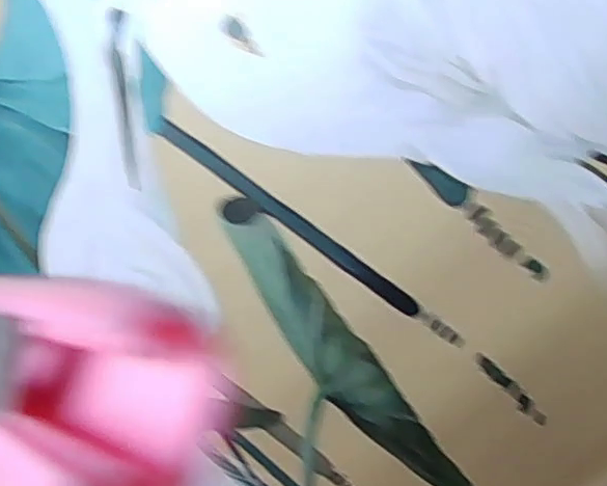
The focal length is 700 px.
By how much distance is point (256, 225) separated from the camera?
0.544 m

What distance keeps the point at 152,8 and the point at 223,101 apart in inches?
3.51

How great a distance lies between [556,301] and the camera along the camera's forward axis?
485 mm

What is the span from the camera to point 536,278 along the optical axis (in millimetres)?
484

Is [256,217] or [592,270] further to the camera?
[256,217]

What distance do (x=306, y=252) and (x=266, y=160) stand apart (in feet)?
0.254

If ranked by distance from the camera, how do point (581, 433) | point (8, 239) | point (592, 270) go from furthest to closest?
point (8, 239) > point (581, 433) > point (592, 270)

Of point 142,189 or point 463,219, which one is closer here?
point 463,219

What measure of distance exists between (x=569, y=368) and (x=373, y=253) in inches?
7.10

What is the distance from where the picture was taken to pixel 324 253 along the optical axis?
0.535m

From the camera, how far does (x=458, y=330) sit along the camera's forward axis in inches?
20.51

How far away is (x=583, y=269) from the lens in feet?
1.538

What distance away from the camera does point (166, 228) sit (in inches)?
22.64

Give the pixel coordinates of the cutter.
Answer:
[79, 436]

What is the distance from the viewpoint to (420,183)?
488 mm

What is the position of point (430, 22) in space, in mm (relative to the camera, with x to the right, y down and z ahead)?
(89, -143, 440)

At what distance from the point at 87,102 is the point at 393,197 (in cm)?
26.1

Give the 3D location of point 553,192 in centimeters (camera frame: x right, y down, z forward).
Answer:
(17.6, -3.4, 45.6)
